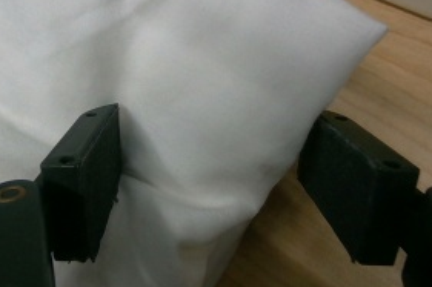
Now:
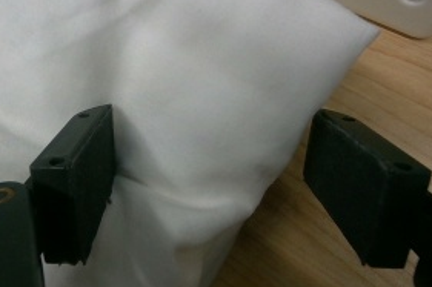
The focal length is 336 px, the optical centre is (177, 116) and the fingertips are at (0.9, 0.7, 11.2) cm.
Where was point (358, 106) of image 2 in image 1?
[376, 87]
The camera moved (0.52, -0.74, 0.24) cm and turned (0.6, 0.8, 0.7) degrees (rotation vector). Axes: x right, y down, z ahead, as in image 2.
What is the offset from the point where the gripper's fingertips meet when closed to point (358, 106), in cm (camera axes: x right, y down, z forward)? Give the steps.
Match in image 1: (376, 87)
Lens distortion: small
Without the rotation = (376, 87) rotated by (-0.6, -0.8, -0.7) degrees = (369, 88)
Disparity in y = 88 − 106 = -18 px
Pixels from centre = 88 − 116 = -28 px
Depth = (focal length × move down − pixels from centre × move ahead) ÷ disparity = (336 × (-0.74) − (-28) × 0.24) ÷ (-18) = (-248.64 − (-6.72)) ÷ (-18) = -241.92 ÷ (-18) = 13.4 cm
Right of the camera = (x − centre x) × depth ÷ focal length = (358 − 177) × 13.4 ÷ 336 = 7.2 cm
Down from the camera = (y − centre y) × depth ÷ focal length = (106 − 116) × 13.4 ÷ 336 = -0.4 cm
From the fingertips = (right, down, depth) − fingertips = (7.2, -0.4, 13.4) − (0.9, 0.7, 11.2) = (6.3, -1.1, 2.2) cm
If I closed now, would that point be between the fingertips? no
